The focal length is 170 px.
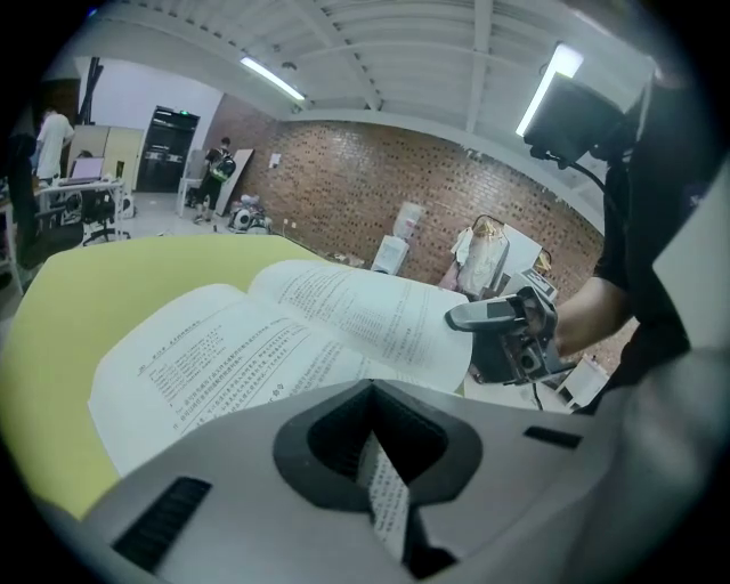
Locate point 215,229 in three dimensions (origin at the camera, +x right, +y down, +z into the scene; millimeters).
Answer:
(-2357, -1001, 2060)

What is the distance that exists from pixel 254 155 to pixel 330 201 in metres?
2.36

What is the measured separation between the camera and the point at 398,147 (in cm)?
180.5

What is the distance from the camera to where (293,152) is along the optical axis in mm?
2327

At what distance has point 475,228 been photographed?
4.797 feet

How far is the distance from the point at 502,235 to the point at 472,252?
0.32 meters

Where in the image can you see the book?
[264, 331]

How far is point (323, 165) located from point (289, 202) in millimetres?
840

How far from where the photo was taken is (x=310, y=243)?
2.59 metres

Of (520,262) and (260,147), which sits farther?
(260,147)

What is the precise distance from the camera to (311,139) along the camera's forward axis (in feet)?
7.12

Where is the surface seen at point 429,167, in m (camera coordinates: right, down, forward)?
(0.741, -1.544, 1.747)

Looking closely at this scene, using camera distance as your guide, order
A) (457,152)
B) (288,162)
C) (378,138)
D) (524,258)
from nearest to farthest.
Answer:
(524,258) → (457,152) → (378,138) → (288,162)

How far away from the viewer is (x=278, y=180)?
8.362 feet

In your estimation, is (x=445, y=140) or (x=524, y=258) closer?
(x=524, y=258)

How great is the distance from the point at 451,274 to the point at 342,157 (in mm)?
2177

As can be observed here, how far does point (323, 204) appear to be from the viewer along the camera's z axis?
2365 millimetres

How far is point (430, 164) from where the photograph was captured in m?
1.73
